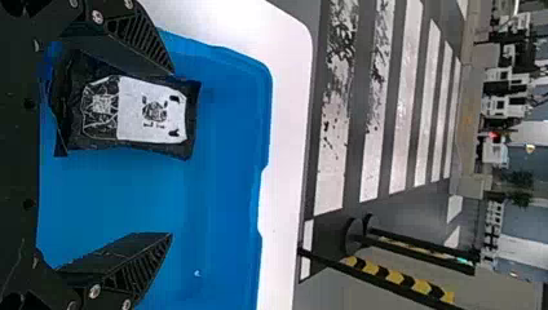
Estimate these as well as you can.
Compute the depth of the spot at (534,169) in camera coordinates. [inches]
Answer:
361.5 in.
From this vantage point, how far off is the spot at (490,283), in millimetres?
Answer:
2084 mm.
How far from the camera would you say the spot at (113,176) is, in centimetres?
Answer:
27.5 cm.
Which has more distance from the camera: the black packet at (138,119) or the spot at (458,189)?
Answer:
The spot at (458,189).
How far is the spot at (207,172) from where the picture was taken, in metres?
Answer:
0.354 m.
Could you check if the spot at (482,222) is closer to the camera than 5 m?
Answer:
Nope.
